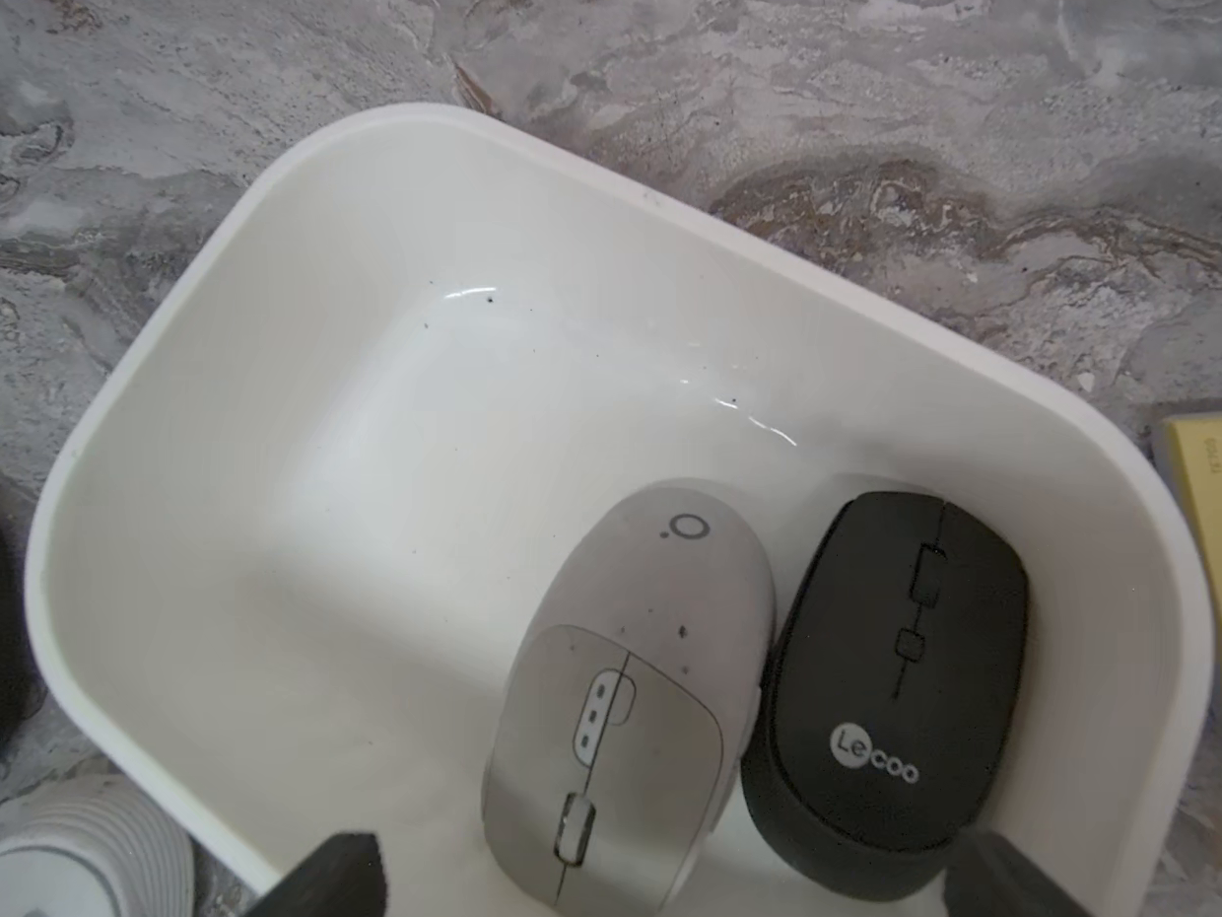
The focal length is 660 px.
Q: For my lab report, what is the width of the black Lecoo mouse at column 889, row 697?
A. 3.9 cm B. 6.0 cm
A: B.
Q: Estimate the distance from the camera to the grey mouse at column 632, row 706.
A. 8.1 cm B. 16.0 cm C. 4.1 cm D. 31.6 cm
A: B.
